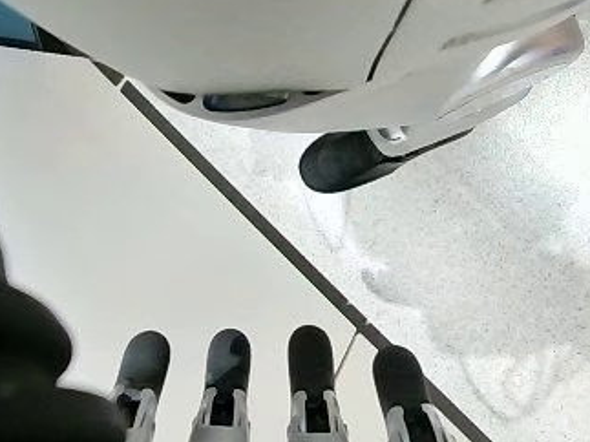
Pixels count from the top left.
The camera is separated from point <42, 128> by 47.5 cm.
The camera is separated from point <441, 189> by 64.3 cm.
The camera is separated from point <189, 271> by 47.8 cm.
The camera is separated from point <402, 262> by 66.2 cm.
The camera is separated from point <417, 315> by 66.8 cm.
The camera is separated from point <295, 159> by 67.4 cm.
